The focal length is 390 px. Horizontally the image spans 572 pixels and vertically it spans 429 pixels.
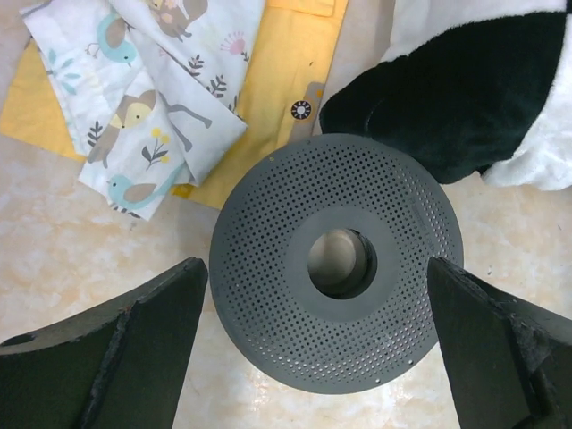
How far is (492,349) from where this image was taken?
0.09m

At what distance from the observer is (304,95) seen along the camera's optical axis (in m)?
0.36

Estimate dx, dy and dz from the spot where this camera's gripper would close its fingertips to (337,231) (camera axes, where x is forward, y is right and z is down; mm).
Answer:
(211, 37, -3)

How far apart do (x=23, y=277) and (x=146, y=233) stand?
10.5 cm

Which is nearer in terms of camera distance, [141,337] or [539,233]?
[141,337]

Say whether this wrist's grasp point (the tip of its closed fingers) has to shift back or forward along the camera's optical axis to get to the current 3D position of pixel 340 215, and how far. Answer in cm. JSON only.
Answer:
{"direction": "forward", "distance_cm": 14.2}

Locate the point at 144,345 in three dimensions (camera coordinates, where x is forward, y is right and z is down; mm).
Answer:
(99, -35, 33)

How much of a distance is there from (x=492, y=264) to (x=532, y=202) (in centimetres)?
7.8

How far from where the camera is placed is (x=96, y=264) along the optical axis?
345mm

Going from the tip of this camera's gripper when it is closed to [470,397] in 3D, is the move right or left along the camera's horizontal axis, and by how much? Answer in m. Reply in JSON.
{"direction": "right", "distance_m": 0.040}

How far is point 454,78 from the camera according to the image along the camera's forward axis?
235mm

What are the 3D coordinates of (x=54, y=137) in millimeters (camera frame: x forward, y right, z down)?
(342, -196, -66)

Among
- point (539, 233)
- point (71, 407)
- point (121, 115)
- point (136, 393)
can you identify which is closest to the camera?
point (71, 407)

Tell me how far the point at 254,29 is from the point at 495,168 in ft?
0.77

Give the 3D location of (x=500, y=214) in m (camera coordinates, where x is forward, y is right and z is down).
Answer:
(0.374, 0.217, 0.000)

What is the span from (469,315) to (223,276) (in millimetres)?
207

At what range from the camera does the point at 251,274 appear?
287 mm

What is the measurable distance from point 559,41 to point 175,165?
28.5 centimetres

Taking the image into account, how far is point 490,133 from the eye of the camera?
0.24 metres

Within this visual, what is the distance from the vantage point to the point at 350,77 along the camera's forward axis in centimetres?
36.2

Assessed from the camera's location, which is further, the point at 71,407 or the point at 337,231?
the point at 337,231

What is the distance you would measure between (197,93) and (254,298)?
0.17m

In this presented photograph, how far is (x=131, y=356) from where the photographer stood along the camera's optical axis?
0.303 feet

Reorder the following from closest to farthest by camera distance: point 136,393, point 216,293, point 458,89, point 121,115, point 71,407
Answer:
point 71,407
point 136,393
point 458,89
point 216,293
point 121,115

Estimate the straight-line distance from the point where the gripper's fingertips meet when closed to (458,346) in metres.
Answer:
0.06

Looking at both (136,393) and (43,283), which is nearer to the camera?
(136,393)

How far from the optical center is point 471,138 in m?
0.25
